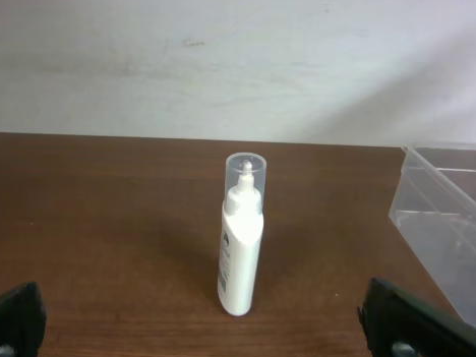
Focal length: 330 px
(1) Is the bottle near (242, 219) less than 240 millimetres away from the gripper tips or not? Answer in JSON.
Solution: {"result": true}
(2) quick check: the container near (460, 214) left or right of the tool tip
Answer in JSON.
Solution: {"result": "right"}
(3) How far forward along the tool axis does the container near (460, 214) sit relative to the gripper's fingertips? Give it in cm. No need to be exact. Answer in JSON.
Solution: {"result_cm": 18}
